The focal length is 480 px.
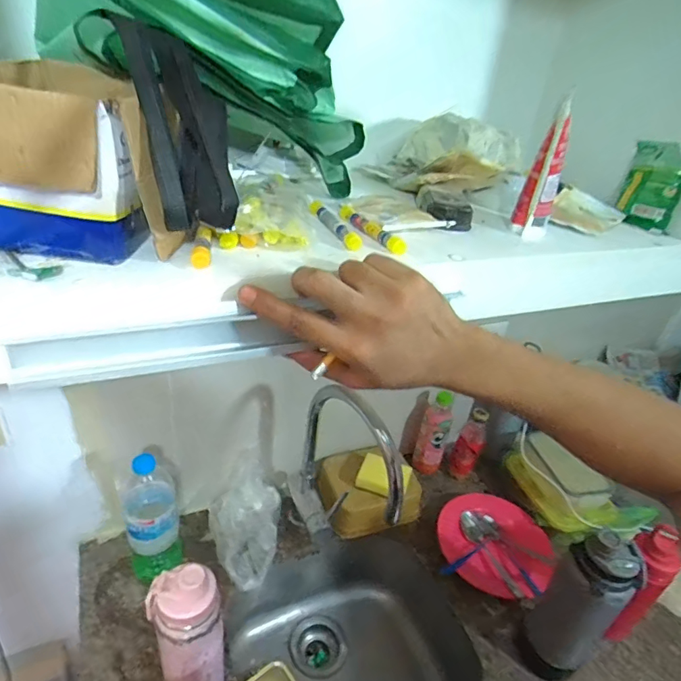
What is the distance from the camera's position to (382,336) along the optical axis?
338 millimetres

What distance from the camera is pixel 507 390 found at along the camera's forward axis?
0.39 metres

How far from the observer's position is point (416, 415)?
38.59 inches

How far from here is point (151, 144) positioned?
1.017 ft

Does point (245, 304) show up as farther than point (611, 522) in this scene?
No

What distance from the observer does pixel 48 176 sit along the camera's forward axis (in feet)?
0.96

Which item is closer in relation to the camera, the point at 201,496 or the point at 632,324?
the point at 201,496

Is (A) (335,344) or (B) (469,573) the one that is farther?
(B) (469,573)

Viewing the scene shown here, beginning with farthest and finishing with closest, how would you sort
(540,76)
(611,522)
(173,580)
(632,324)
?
(632,324) > (611,522) > (540,76) > (173,580)

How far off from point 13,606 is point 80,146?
3.021ft

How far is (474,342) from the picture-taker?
375 mm

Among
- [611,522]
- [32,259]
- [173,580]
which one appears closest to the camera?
[32,259]

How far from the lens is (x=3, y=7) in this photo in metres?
0.45

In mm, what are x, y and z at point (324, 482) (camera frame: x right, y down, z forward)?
(-32, 283, 957)

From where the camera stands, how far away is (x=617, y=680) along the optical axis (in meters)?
0.75

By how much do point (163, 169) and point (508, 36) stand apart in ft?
2.53

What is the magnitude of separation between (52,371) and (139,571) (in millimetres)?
569

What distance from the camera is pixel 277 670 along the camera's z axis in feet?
1.65

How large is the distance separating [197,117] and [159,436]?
622 millimetres

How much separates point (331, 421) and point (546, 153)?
0.71 metres

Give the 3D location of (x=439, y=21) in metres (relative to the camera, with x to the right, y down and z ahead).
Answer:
(0.129, -0.417, 0.628)

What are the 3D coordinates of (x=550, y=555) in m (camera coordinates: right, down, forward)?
(0.389, 0.399, 0.893)

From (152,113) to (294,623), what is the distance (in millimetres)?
968
